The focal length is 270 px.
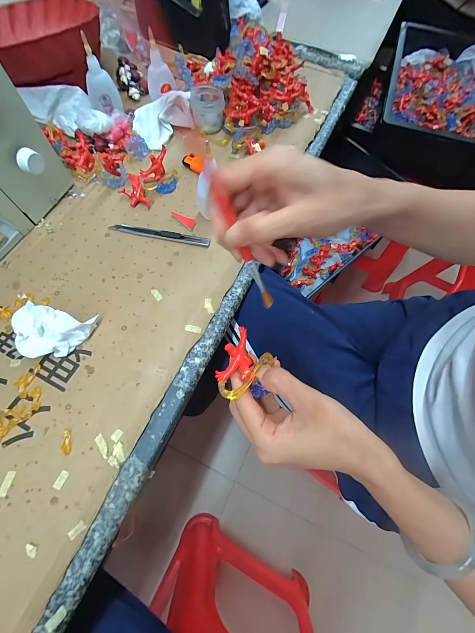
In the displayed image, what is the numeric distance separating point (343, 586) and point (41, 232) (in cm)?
220.7

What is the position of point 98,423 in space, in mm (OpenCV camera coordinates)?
(-143, 110, 282)

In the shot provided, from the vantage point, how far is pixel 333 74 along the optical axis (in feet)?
1.748

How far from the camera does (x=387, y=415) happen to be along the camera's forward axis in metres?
0.360

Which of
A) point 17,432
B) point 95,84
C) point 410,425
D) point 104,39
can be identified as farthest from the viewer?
point 104,39

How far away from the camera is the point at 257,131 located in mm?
439

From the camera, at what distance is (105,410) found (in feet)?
0.940

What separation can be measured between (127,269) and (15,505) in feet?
0.867

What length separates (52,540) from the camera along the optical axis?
0.246 metres

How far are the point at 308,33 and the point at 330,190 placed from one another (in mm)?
990

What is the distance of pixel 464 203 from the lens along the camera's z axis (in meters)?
0.251

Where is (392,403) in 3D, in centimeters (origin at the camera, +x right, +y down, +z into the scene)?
(20.7, 11.6, 36.4)

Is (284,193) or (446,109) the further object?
(446,109)

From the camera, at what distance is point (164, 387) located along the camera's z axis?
0.989 feet

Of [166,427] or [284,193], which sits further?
[166,427]

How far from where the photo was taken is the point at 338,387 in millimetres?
370

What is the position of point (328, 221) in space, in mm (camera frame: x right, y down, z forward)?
(60, -64, 182)

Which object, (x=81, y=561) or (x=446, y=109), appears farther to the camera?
(x=446, y=109)

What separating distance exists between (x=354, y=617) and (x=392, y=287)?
1739 mm

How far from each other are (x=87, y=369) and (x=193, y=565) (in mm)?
637

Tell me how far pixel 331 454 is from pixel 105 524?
22.2 centimetres

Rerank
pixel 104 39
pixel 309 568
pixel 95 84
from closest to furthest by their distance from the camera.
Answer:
1. pixel 95 84
2. pixel 104 39
3. pixel 309 568

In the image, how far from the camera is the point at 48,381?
29.8 centimetres
